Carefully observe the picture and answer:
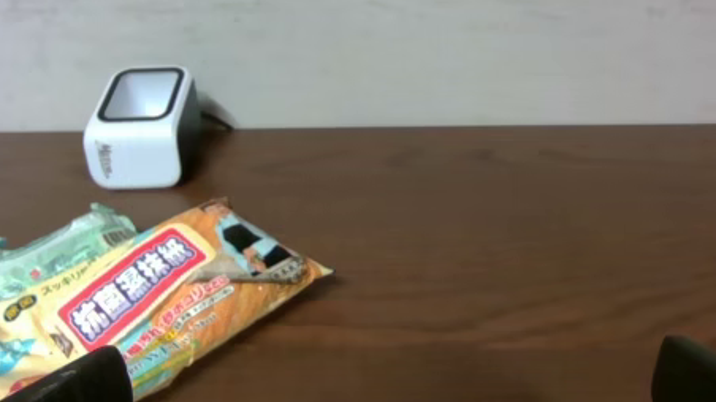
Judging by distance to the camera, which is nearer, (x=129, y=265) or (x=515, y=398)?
(x=515, y=398)

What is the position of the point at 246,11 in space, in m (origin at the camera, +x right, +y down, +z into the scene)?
(-0.119, -0.204, 0.558)

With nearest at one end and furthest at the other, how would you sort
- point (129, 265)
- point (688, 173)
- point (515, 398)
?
point (515, 398)
point (129, 265)
point (688, 173)

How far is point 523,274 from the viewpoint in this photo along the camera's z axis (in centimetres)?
36.7

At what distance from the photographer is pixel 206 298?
0.306 metres

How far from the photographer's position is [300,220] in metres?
0.445

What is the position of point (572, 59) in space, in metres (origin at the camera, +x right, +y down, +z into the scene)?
(0.239, -0.157, 0.559)

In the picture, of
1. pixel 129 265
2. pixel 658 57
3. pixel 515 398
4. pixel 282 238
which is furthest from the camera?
pixel 658 57

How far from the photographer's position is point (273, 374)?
303mm

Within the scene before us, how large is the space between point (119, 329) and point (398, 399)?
16.1 cm

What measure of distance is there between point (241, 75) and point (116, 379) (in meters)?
0.540

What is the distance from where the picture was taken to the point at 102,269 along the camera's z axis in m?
0.321

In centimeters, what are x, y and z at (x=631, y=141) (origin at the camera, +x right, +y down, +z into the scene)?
(29.8, -6.5, 54.4)

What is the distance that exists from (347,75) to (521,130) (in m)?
0.209

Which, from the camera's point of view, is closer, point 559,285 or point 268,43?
point 559,285

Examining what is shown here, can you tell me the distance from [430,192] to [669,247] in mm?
201

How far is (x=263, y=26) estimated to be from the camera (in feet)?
1.852

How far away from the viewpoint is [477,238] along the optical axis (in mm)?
409

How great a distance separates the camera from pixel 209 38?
22.62 inches

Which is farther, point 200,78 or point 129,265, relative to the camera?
point 200,78

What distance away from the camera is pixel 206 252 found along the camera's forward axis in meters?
0.324

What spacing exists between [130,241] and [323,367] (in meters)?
0.149

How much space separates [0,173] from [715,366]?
2.117 feet
